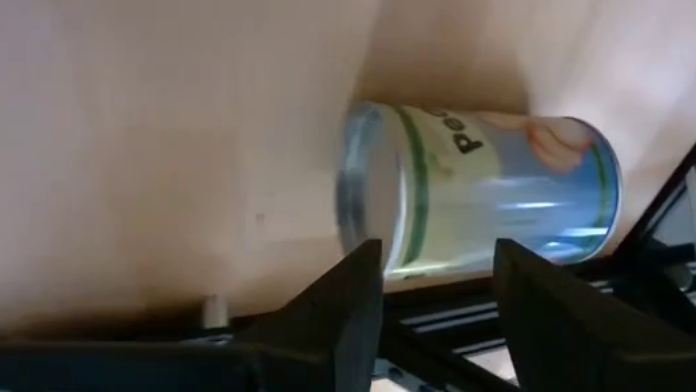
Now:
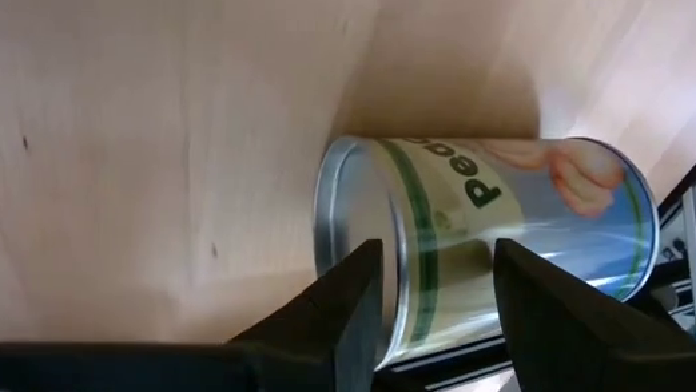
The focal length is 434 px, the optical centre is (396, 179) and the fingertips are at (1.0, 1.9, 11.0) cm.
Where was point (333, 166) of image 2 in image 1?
[353, 130]
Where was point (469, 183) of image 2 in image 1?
[456, 136]
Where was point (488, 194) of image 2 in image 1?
[471, 144]
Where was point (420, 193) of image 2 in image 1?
[418, 144]
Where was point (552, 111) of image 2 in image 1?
[539, 92]
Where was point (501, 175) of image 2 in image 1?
[484, 133]
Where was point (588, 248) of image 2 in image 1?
[558, 202]
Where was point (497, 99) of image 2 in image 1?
[488, 81]
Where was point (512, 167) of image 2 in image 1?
[494, 128]
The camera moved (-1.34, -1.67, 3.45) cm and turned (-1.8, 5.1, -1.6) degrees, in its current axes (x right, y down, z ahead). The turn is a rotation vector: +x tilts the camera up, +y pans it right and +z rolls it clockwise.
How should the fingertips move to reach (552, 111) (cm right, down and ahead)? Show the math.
In image 1: (539, 92)
Lens distortion: small
Without the rotation = (539, 92) rotated by (1.8, -5.1, 1.6) degrees = (501, 84)
Shift in x = 501 - 552 = -51 px
Pixels from centre = 501 - 396 = 105 px
Depth = (focal length * move right - pixels from centre * move ahead) / shift = (434 * (-1.34) - 105 * 3.45) / (-51) = (-581.56 - 362.25) / (-51) = -943.81 / (-51) = 18.5 cm
Right of the camera = (x - centre x) * depth / focal length = (552 - 396) * 18.5 / 434 = 6.6 cm
Down from the camera = (y - centre y) * depth / focal length = (111 - 179) * 18.5 / 434 = -2.9 cm
From the fingertips = (right, down, depth) - fingertips = (6.6, -2.9, 18.5) - (1.0, 1.9, 11.0) = (5.6, -4.8, 7.5) cm
Is that point where the fingertips would close? no
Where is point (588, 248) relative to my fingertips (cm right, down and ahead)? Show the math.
In image 1: (558, 202)
Lens distortion: small
Without the rotation = (558, 202) rotated by (1.8, -5.1, 1.6) degrees = (515, 192)
Shift in x = 515 - 588 = -73 px
Pixels from centre = 515 - 396 = 119 px
Depth = (focal length * move right - pixels from centre * move ahead) / shift = (434 * (-1.34) - 119 * 3.45) / (-73) = (-581.56 - 410.55) / (-73) = -992.11 / (-73) = 13.6 cm
Right of the camera = (x - centre x) * depth / focal length = (588 - 396) * 13.6 / 434 = 6.0 cm
Down from the camera = (y - centre y) * depth / focal length = (248 - 179) * 13.6 / 434 = 2.2 cm
From the fingertips = (right, down, depth) - fingertips = (6.0, 2.2, 13.6) - (1.0, 1.9, 11.0) = (5.0, 0.3, 2.6) cm
Is that point where the fingertips would close? no
